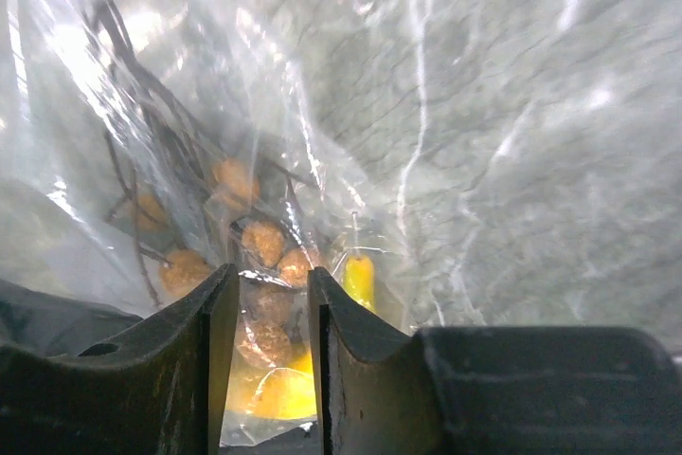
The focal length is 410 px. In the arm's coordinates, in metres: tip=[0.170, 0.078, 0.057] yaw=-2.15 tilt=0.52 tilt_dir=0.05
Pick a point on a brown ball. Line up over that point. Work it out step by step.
Brown ball: pixel (261, 338)
Spot straight below the gripper: (299, 237)
Error right in the picture ≈ -0.010 m
Error up in the picture ≈ -0.041 m
Picture right, in the arm's axes = (cos(yaw), sin(yaw)) = (cos(-2.15), sin(-2.15)) = (-0.547, -0.837)
Picture up, in the arm's axes = (-sin(yaw), cos(yaw)) = (0.837, -0.547)
Move = error right * picture right + error up * picture up = -0.010 * (-0.547, -0.837) + (-0.041) * (0.837, -0.547) = (-0.029, 0.031) m
Target = tip + move = (0.170, 0.078) + (-0.029, 0.031) = (0.141, 0.109) m
Length of the move = sqrt((-0.029)^2 + 0.031^2) = 0.042 m
Lined up before moving (within 0.02 m)? 0.042 >= 0.02, so no
